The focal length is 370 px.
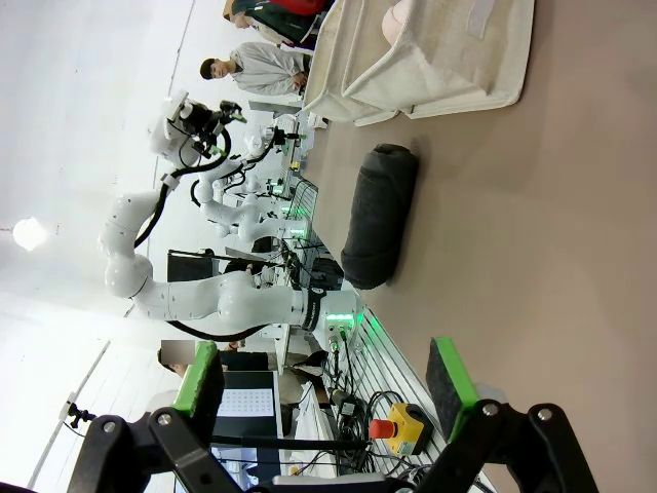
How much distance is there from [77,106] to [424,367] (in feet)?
15.505

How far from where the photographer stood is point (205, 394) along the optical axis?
0.364 ft

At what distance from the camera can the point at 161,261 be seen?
4328 mm

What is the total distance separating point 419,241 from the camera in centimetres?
48.7

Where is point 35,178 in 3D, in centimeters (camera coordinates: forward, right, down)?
(347.3, -359.0, -92.2)

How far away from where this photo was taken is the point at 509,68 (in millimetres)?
301

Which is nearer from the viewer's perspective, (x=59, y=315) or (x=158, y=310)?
(x=158, y=310)

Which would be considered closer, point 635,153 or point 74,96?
point 635,153

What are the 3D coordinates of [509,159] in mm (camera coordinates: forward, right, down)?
(320, 172, -90)

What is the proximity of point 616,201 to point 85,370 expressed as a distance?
3810 mm

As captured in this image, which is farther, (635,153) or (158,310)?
(158,310)

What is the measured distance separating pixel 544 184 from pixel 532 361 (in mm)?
145

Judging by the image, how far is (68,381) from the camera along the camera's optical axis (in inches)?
103.18

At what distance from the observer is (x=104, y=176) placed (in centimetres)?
374.4

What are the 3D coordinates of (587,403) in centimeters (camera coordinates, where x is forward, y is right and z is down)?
(19.7, 17.7, 10.2)

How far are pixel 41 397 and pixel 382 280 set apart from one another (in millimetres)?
3265

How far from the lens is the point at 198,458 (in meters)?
0.075

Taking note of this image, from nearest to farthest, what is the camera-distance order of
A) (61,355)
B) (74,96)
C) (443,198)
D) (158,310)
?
(443,198)
(158,310)
(61,355)
(74,96)

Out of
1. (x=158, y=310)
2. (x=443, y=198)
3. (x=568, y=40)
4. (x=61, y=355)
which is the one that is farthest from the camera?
(x=61, y=355)

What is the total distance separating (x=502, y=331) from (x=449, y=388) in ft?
0.751

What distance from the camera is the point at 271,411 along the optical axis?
1.233m

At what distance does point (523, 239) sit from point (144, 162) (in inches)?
172.04

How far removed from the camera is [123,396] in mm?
2721
